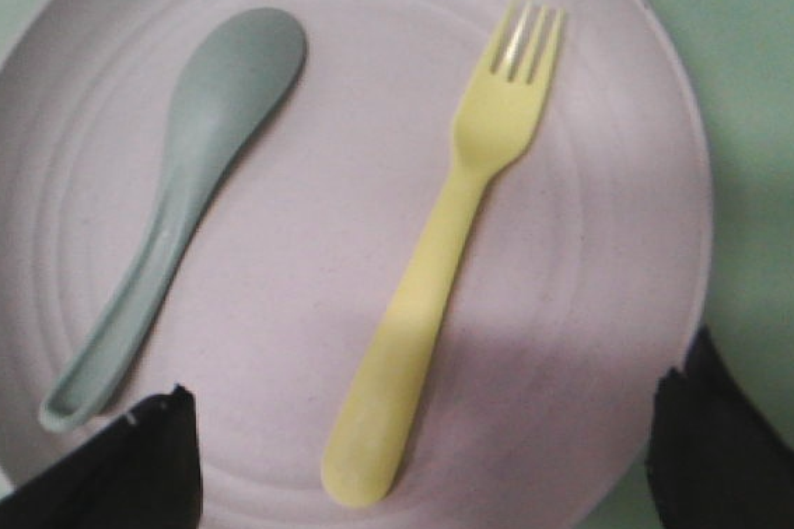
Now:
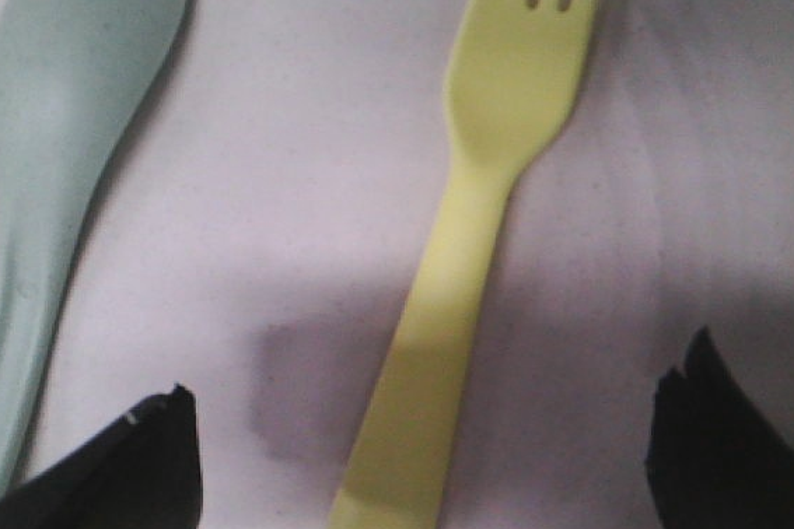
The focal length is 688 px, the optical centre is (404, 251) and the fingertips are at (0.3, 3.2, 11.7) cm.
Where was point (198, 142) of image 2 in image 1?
[293, 148]
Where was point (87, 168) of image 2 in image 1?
[222, 154]
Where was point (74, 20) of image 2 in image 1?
[234, 64]
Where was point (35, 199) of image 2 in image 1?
[187, 170]
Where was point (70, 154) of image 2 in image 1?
[215, 144]
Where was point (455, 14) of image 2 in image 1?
[464, 83]
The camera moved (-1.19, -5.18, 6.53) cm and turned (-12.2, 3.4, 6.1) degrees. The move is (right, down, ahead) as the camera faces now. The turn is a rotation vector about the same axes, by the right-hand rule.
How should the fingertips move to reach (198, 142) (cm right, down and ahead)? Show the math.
In image 1: (293, 148)
Lens distortion: small
Corrected for the turn = (293, 148) rotated by (12.2, -3.4, -6.1) degrees = (224, 5)
Parallax in y = 5 - 142 = -137 px
Pixels from centre = 5 - 251 = -246 px
Depth = (focal length * move down - pixels from centre * move ahead) / parallax = (688 * (-5.18) - (-246) * 6.53) / (-137) = (-3563.84 - (-1606.38)) / (-137) = -1957.46 / (-137) = 14.3 cm
Right of the camera = (x - centre x) * depth / focal length = (198 - 404) * 14.3 / 688 = -4.3 cm
Down from the camera = (y - centre y) * depth / focal length = (142 - 251) * 14.3 / 688 = -2.3 cm
From the fingertips = (right, down, depth) - fingertips = (-4.3, -2.3, 14.3) - (0.3, 3.2, 11.7) = (-4.6, -5.5, 2.6) cm
Is that point where the fingertips would close? no
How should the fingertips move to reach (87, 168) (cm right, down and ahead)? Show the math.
In image 1: (222, 154)
Lens distortion: small
Corrected for the turn = (222, 154) rotated by (12.2, -3.4, -6.1) degrees = (148, 19)
Parallax in y = 19 - 168 = -149 px
Pixels from centre = 19 - 251 = -232 px
Depth = (focal length * move down - pixels from centre * move ahead) / parallax = (688 * (-5.18) - (-232) * 6.53) / (-149) = (-3563.84 - (-1514.96)) / (-149) = -2048.88 / (-149) = 13.8 cm
Right of the camera = (x - centre x) * depth / focal length = (87 - 404) * 13.8 / 688 = -6.4 cm
Down from the camera = (y - centre y) * depth / focal length = (168 - 251) * 13.8 / 688 = -1.7 cm
From the fingertips = (right, down, depth) - fingertips = (-6.4, -1.7, 13.8) - (0.3, 3.2, 11.7) = (-6.7, -4.9, 2.1) cm
Is that point where the fingertips would close? no
